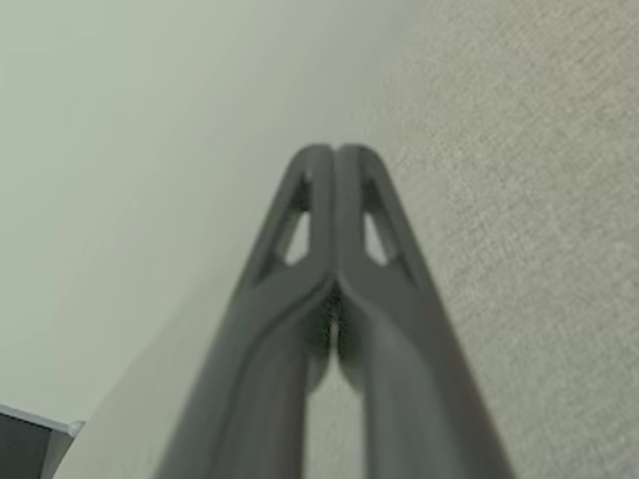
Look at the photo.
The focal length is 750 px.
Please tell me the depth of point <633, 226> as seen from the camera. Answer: 21.4 cm
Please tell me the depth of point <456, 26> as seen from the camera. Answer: 37.1 cm
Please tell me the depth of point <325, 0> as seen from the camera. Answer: 72.2 cm
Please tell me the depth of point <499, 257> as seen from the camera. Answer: 26.0 cm
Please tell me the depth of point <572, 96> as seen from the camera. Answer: 25.7 cm
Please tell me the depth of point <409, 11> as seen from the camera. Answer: 73.0 cm
